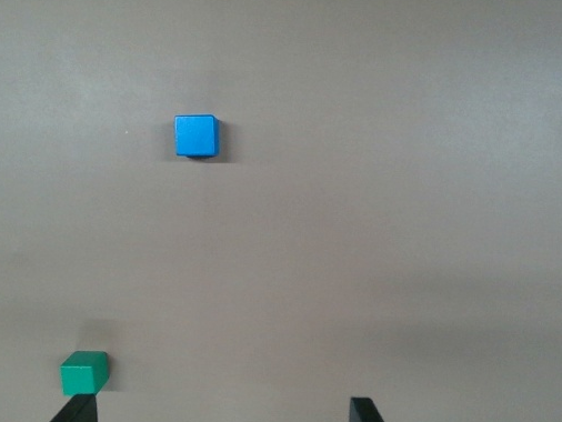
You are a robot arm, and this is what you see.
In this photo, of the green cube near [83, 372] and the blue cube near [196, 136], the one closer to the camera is the blue cube.
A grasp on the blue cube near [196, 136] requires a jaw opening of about 2.2 inches.
